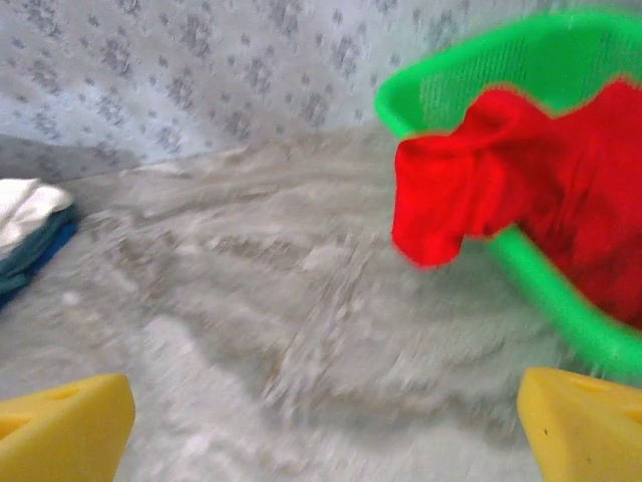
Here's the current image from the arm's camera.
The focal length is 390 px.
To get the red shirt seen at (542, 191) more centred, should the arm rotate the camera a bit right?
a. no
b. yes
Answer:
b
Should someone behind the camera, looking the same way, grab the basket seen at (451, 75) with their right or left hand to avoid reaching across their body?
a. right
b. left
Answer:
a
